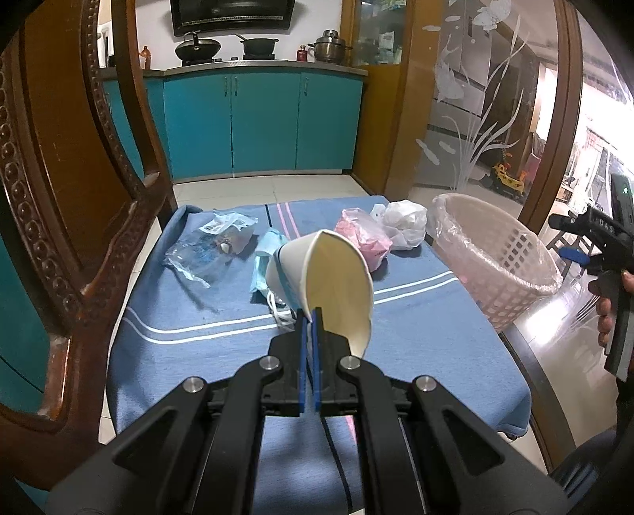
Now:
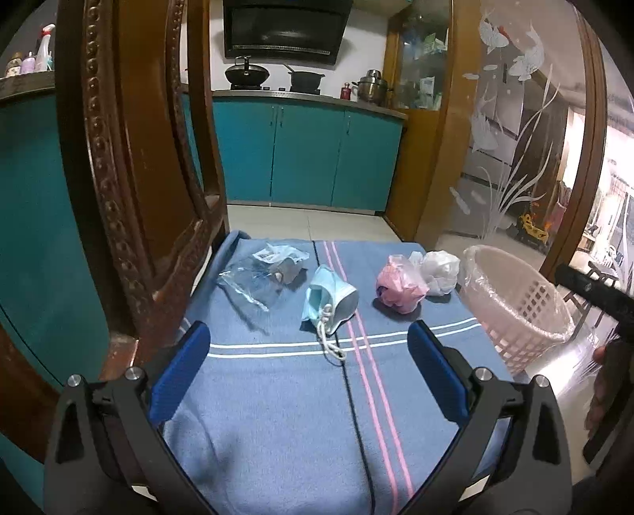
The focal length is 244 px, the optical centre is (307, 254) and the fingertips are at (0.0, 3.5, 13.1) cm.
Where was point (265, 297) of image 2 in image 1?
[214, 271]
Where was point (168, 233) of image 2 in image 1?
[97, 221]
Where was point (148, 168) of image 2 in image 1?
[63, 160]
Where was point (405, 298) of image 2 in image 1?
[365, 255]
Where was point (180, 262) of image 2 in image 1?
[111, 250]
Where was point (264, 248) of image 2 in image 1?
[213, 220]
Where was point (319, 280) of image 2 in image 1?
[264, 245]
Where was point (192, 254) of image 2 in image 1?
[127, 239]
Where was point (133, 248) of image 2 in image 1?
[52, 245]
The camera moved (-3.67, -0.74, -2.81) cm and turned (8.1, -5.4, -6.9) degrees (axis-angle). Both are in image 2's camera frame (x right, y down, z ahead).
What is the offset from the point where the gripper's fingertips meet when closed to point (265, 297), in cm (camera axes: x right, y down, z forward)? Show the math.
Match in image 1: (214, 271)
Lens distortion: too large to triangulate
Estimated depth ≈ 32.0 cm
Right of the camera = (x - centre x) · depth / focal length = (265 - 307) · 32.0 / 244 = -5.5 cm
Down from the camera = (y - centre y) · depth / focal length = (297 - 254) · 32.0 / 244 = 5.6 cm
Offset = (right, down, depth) - fingertips = (-5.5, 5.6, 32.0) - (0.0, 3.5, 13.1) = (-5.5, 2.1, 18.9) cm
Would the fingertips close on that exact spot? no
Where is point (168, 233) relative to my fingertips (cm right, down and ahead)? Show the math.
Match in image 1: (97, 221)
Lens distortion: too large to triangulate
Estimated depth ≈ 19.6 cm
Right of the camera ≈ -12.6 cm
Down from the camera ≈ -2.0 cm
Offset = (right, down, depth) - fingertips = (-12.6, -2.0, 19.6) - (0.0, 3.5, 13.1) = (-12.6, -5.5, 6.5) cm
Would the fingertips close on that exact spot? no
